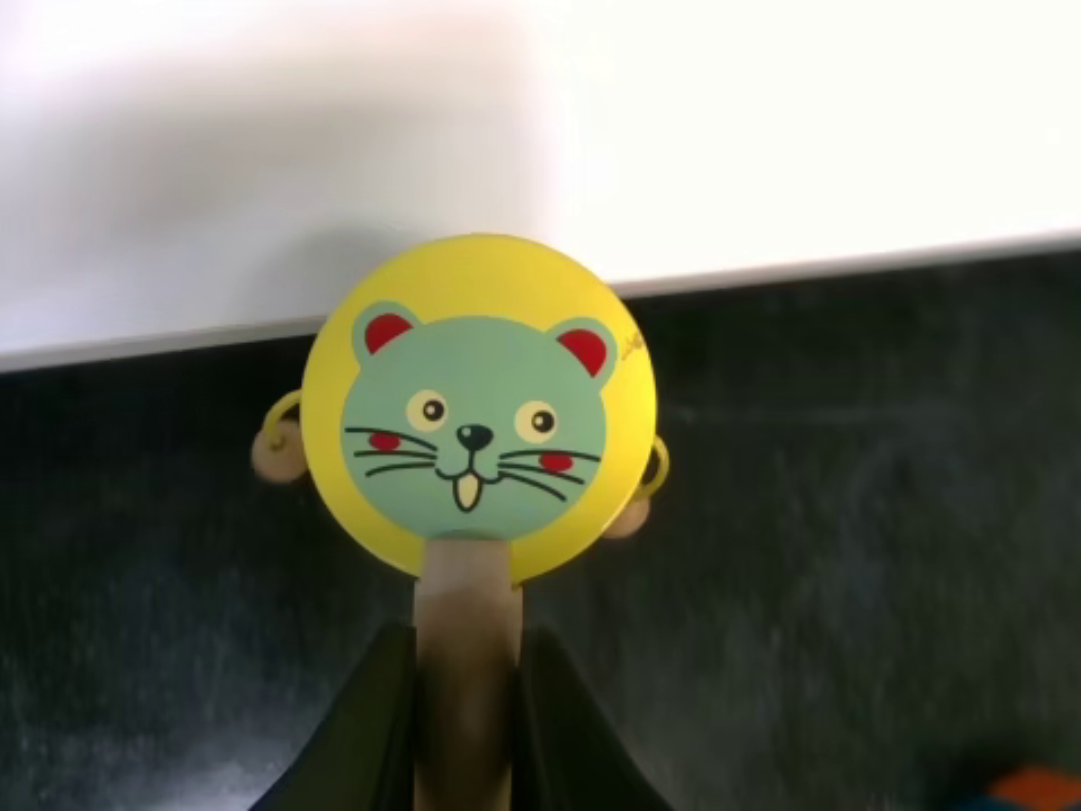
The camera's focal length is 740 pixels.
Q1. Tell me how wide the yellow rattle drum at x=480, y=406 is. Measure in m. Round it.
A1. about 0.05 m

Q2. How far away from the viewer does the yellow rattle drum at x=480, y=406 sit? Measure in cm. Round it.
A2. about 10 cm

